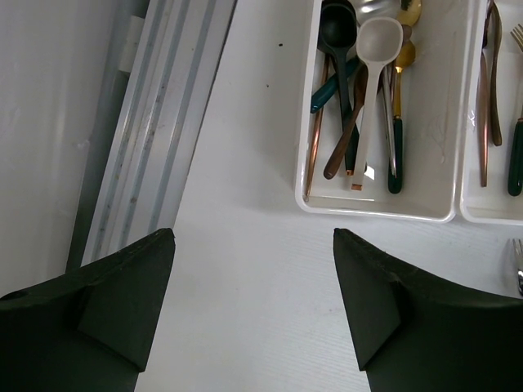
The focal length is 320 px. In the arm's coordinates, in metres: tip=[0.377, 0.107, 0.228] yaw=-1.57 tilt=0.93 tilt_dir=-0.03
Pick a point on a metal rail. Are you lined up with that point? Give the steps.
Metal rail: pixel (155, 148)
Spot straight below the gripper: (252, 222)
Error right in the picture ~ -0.114 m
Error up in the picture ~ 0.089 m
Picture right, in the arm's axes = (cos(yaw), sin(yaw)) = (cos(-1.57), sin(-1.57)) = (0.001, -1.000)
Picture up, in the arm's axes = (-sin(yaw), cos(yaw)) = (1.000, 0.001)
Move = error right * picture right + error up * picture up = -0.114 * (0.001, -1.000) + 0.089 * (1.000, 0.001) = (0.089, 0.114) m
Goal = tip + move = (0.377, 0.107) + (0.089, 0.114) = (0.466, 0.221) m
Distance to move = sqrt(0.089**2 + 0.114**2) = 0.145 m
Lined up (within 0.02 m)? 0.145 >= 0.02, so no
